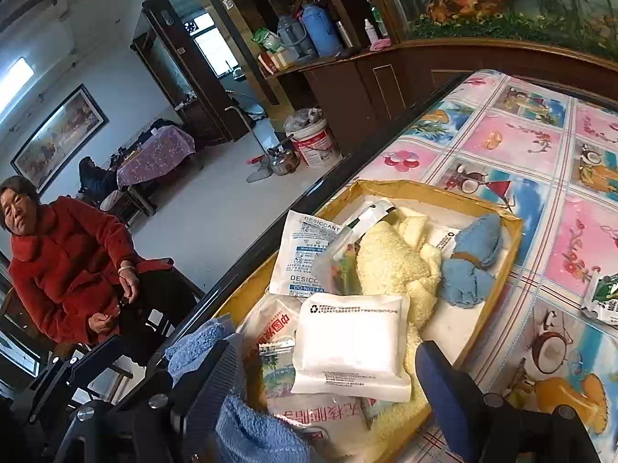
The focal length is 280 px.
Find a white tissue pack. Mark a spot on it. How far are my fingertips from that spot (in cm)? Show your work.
Where the fingertips would meet: pixel (328, 346), depth ≈ 12.9 cm
White tissue pack: pixel (350, 339), depth ≈ 17.1 cm
Forward = object depth - fingertip depth = 17.1 - 12.9 = 4.2 cm
Right of the fingertips ≈ 1.4 cm
Down from the fingertips ≈ 0.7 cm
Straight-line distance = √(forward² + right² + down²) = √(4.2² + 1.4² + 0.7²) = 4.5 cm
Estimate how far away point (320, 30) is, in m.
1.143
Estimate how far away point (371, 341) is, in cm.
16.6
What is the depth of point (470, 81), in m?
0.397
